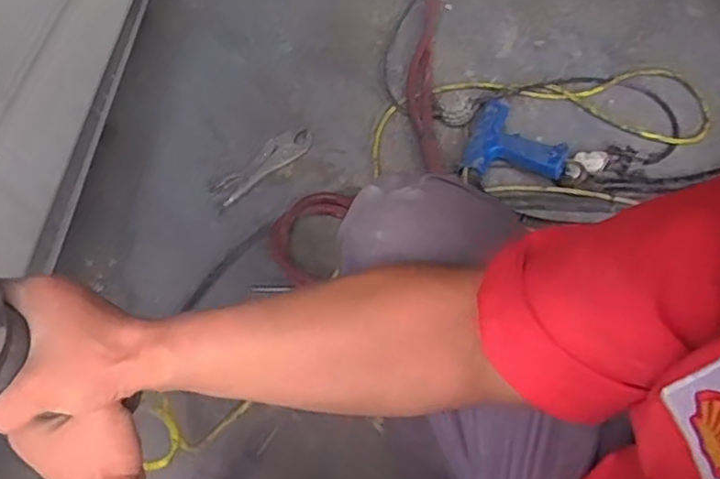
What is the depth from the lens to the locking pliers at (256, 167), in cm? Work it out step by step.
Opposite edges: (214, 197), (309, 131)
Actual size parallel to the image plane ~ 19.6 cm
Size in the image = sqrt((309 - 214)**2 + (197 - 131)**2) = 116 px
Focal length ~ 630 px
Depth = focal length * actual size / size in the image = 630 * 19.6 / 116 = 106.4 cm
